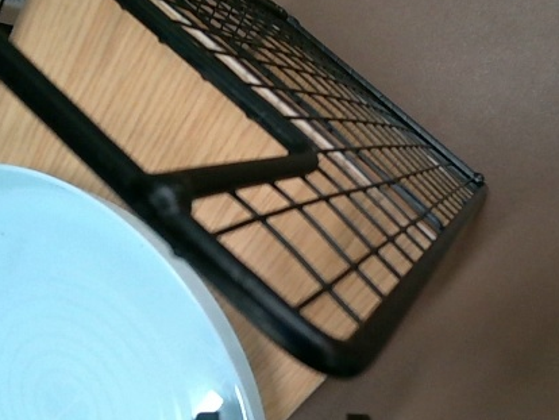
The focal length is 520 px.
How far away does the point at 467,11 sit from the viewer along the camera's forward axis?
27.5cm

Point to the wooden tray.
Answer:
(155,116)

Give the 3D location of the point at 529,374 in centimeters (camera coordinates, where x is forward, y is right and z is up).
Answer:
(28.2, 14.4, -9.4)

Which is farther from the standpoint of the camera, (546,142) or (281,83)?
(546,142)

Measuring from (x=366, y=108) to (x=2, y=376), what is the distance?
0.19 meters

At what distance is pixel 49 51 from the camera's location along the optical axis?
0.18m

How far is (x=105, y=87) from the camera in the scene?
0.571 feet

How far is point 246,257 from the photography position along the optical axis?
161 mm

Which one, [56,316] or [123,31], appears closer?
[123,31]

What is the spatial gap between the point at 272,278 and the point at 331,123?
5.0 cm

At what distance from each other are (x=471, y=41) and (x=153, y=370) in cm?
22.7

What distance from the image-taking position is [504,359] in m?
0.29

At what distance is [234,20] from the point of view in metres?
0.20

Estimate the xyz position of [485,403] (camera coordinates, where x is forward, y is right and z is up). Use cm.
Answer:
(29.5, 12.3, -11.5)

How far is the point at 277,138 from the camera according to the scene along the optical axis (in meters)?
0.11

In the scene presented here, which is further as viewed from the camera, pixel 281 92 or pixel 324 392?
pixel 324 392

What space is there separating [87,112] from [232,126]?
5.3cm

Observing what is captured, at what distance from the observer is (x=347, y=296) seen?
11.1 centimetres
